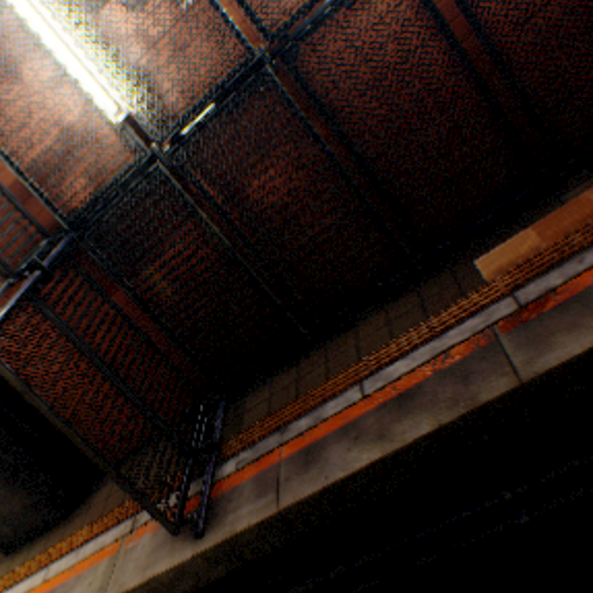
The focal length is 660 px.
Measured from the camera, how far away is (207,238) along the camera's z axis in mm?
6744

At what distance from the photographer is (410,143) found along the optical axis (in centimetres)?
611

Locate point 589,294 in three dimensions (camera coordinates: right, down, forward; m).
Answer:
(1.95, 0.01, 4.92)

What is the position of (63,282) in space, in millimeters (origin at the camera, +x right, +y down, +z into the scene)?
(-2332, -145, 6311)

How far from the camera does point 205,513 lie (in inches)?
223

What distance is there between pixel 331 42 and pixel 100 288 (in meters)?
3.23

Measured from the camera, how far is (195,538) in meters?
5.52

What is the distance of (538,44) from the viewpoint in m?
6.06

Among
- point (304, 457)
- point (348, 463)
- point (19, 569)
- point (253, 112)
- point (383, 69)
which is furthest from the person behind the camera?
point (19, 569)

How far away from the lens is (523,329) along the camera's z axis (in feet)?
16.6

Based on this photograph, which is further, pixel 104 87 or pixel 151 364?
pixel 151 364

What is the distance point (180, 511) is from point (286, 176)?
10.8 feet

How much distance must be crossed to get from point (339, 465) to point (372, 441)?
12.4 inches

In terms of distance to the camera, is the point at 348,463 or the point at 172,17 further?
the point at 172,17

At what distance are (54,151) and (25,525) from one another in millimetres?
4677

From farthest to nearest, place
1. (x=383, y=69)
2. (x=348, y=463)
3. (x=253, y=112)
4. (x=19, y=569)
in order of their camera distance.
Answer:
(x=19, y=569) → (x=253, y=112) → (x=383, y=69) → (x=348, y=463)

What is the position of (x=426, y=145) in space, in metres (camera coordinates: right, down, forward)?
(1.07, -1.28, 6.12)

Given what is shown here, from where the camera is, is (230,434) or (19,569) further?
(19,569)

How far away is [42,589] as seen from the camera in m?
6.57

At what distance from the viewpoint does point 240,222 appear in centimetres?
668

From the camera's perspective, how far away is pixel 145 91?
5.89m

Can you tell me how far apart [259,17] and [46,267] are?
2.84 metres

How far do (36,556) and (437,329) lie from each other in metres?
5.30
